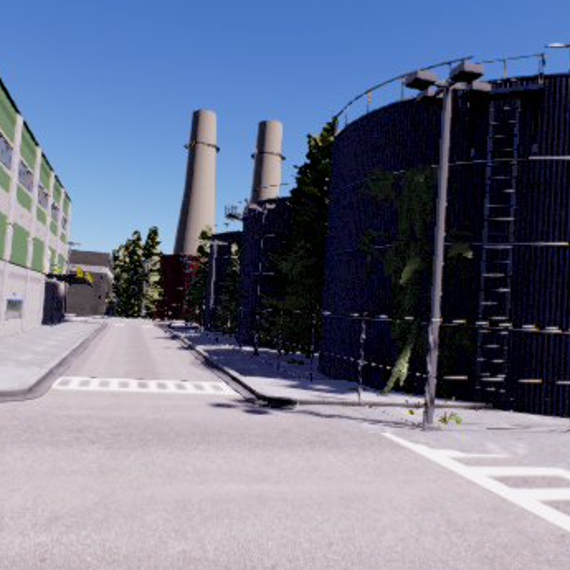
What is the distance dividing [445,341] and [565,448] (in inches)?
270

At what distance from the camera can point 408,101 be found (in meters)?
22.4

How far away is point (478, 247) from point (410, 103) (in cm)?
679

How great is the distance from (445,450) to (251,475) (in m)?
5.63

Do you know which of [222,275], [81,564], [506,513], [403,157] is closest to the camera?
[81,564]

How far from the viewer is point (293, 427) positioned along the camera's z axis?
47.5 feet

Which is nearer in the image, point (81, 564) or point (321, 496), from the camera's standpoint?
point (81, 564)

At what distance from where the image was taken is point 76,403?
15.2m

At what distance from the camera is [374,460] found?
38.5ft

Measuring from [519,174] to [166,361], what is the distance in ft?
63.5

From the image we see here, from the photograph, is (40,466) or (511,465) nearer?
(40,466)

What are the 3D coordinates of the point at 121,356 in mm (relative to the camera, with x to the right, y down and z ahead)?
(-9338, 4047, 29532)

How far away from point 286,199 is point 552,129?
24.8 metres

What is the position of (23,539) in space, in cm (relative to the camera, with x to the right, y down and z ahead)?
(-333, 324, 654)

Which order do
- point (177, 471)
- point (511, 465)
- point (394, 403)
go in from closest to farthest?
point (177, 471)
point (511, 465)
point (394, 403)

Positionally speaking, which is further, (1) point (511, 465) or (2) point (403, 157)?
(2) point (403, 157)

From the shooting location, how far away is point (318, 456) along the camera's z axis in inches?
458

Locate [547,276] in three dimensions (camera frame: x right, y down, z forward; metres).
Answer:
(9.29, -0.28, 19.31)

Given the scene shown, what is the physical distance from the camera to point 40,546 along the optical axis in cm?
641

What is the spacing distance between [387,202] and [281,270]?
15.4m

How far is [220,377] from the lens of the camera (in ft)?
75.9

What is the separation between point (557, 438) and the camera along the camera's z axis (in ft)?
49.8

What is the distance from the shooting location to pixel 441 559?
708cm
